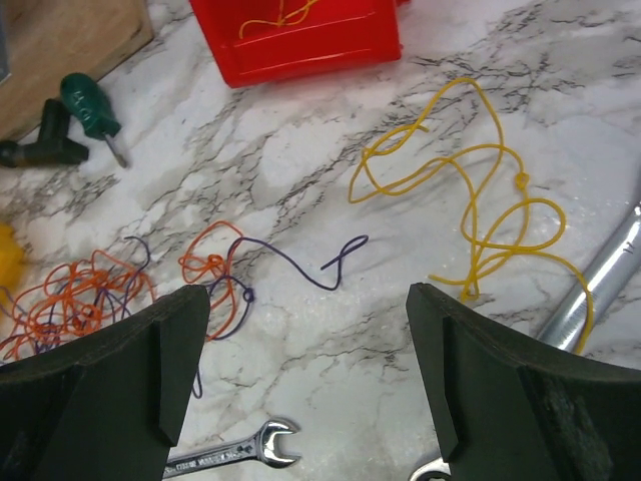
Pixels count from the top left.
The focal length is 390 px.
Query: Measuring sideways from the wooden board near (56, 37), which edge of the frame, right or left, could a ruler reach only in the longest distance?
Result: Right.
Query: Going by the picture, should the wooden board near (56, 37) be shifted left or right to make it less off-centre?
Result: Right.
